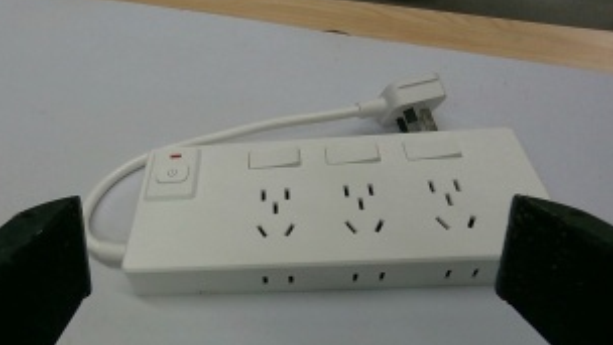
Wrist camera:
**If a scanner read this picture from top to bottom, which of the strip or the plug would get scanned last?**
the strip

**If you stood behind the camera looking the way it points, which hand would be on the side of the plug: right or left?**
right

